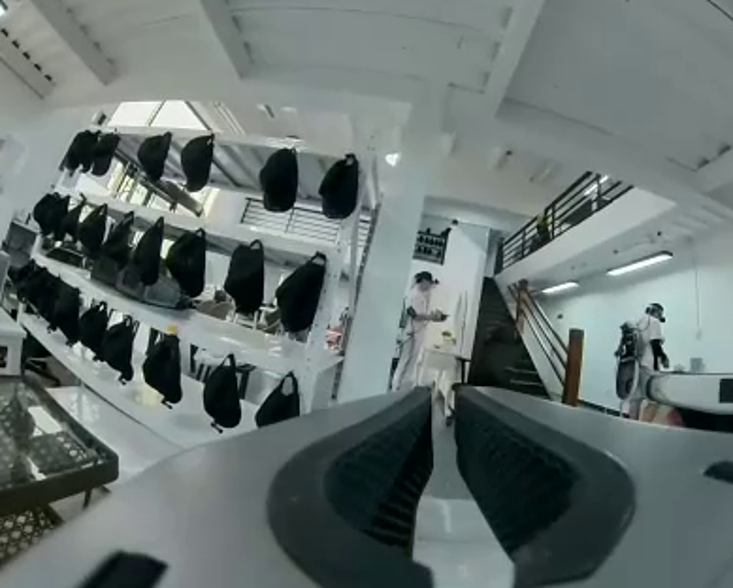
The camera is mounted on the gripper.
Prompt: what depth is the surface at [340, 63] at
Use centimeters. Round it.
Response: Around 166 centimeters

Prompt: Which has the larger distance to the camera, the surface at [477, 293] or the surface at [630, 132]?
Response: The surface at [477, 293]

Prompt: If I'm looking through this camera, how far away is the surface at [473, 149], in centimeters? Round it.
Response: Around 675 centimeters

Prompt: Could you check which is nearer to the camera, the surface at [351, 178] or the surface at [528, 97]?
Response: The surface at [351, 178]

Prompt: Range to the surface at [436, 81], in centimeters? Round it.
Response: Around 159 centimeters

